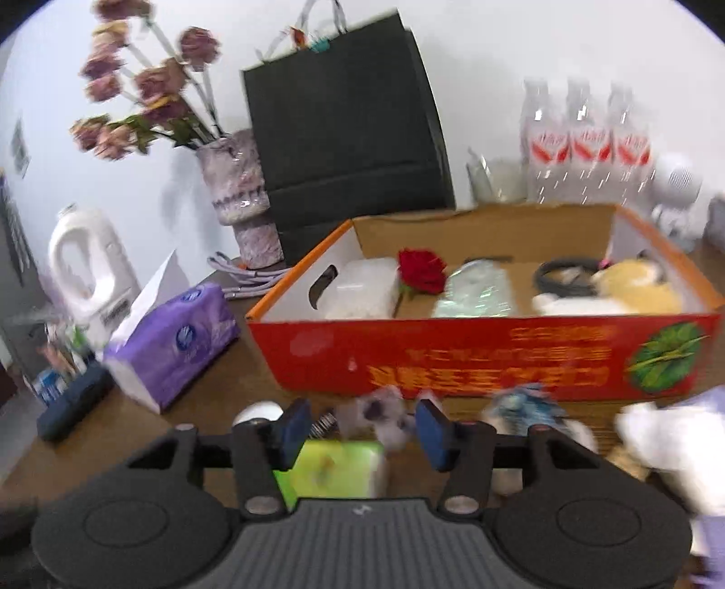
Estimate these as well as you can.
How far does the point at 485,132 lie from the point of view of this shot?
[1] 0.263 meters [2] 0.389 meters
[2] 0.389 meters
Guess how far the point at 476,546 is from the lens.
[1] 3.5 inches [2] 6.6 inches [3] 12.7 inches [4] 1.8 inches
[4] 1.8 inches
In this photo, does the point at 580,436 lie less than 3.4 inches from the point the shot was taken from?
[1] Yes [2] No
[2] No
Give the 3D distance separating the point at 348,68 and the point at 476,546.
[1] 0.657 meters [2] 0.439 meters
[2] 0.439 meters
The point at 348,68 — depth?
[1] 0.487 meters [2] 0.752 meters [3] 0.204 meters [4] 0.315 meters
[4] 0.315 meters
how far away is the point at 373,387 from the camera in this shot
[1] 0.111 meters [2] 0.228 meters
[2] 0.228 meters
